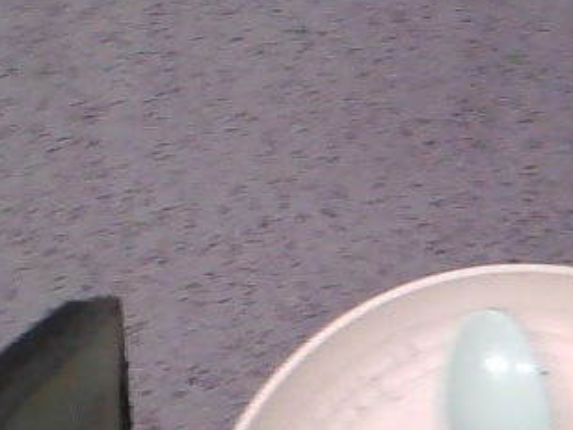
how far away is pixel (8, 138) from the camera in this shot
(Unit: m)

around 0.36 m

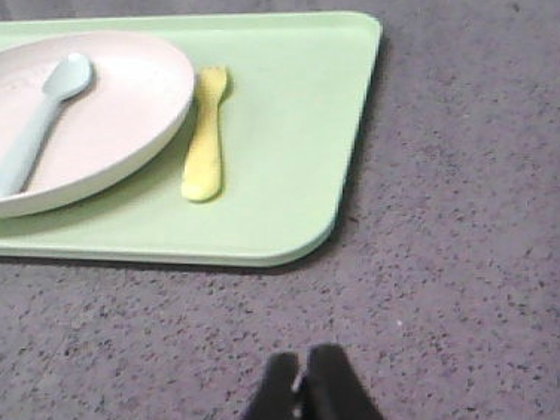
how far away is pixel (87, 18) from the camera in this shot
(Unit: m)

around 0.60 m

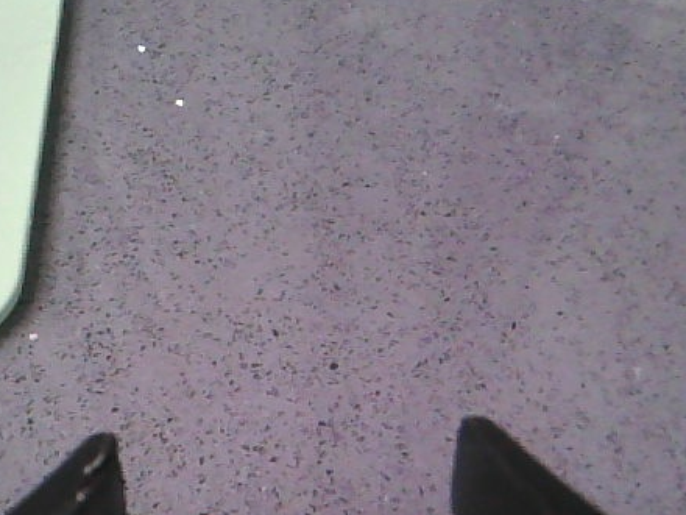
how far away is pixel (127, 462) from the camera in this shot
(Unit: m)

around 0.26 m

